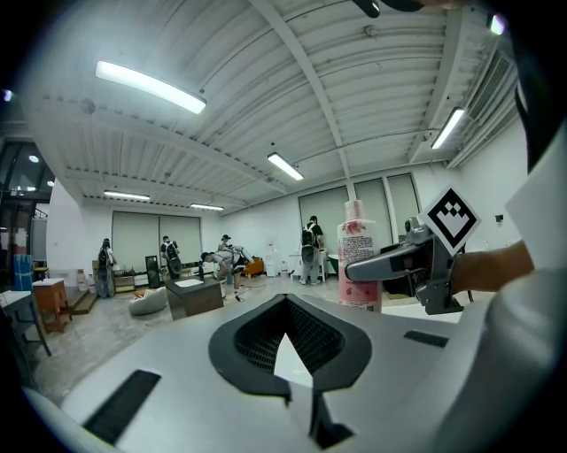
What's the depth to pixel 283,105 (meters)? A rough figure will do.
1.4 metres

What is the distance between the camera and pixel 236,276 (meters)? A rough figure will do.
2.7 metres

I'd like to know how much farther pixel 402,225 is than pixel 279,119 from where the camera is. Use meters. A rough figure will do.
1.2 metres

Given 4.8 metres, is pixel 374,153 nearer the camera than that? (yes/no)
yes

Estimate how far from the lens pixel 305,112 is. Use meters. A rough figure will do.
1.6 metres

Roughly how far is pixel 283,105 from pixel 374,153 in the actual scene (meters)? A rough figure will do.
2.4 metres

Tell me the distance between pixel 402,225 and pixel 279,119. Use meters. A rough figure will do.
3.8 metres

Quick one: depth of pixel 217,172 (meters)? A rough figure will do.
2.9 metres

